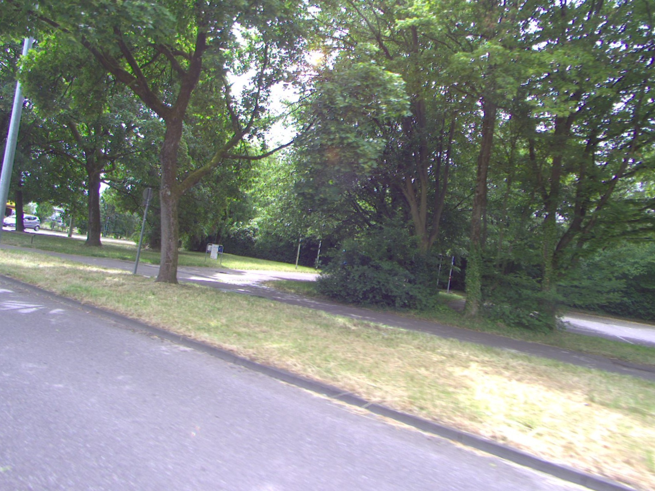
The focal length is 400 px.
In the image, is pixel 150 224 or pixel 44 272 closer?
pixel 44 272

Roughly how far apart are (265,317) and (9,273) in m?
6.47

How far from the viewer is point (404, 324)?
1145 cm

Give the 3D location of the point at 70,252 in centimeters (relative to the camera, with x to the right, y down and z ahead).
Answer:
(-1254, 31, 1958)

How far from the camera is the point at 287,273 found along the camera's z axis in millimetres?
29158

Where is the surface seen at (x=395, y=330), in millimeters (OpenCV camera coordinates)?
(1605, 1925, 9475)

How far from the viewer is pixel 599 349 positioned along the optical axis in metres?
11.5

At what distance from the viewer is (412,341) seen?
26.7 feet

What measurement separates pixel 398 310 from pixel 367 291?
125cm

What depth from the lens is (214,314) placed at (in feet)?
26.0

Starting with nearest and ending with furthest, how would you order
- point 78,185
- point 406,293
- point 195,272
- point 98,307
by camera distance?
point 98,307 → point 406,293 → point 195,272 → point 78,185

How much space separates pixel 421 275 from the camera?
14959mm

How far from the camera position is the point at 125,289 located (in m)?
9.44

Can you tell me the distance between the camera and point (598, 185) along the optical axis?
467 inches

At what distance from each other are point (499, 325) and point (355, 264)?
204 inches

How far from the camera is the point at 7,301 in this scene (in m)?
7.25

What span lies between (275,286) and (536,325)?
395 inches

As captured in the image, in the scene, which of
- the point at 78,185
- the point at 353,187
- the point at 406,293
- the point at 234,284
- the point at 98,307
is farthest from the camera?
the point at 78,185

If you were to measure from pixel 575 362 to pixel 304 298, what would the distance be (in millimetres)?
8411

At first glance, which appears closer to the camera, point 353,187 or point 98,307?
point 98,307

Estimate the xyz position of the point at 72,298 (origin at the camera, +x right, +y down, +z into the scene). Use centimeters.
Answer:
(-510, 101, 800)

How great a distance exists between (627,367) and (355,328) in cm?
656

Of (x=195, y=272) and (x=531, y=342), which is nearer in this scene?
(x=531, y=342)
